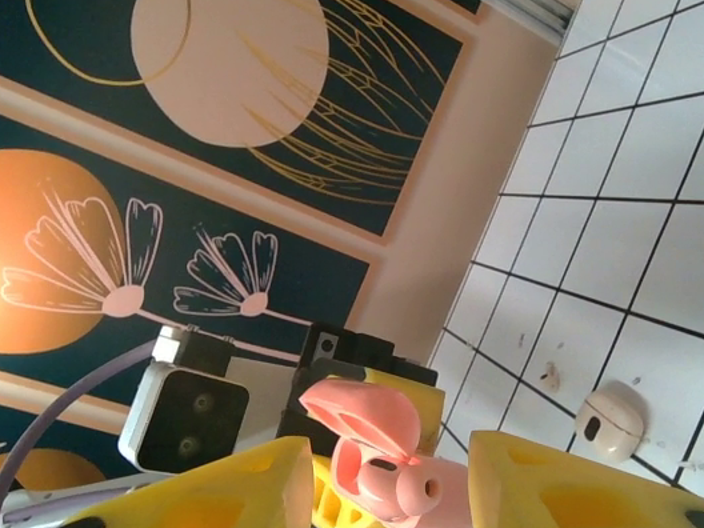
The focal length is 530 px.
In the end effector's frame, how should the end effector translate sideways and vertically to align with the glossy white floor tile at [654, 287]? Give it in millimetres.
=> right 221 millimetres, then down 133 millimetres
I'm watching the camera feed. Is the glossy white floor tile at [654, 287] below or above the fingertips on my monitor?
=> above
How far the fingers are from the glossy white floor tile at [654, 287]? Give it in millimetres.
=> 399 millimetres
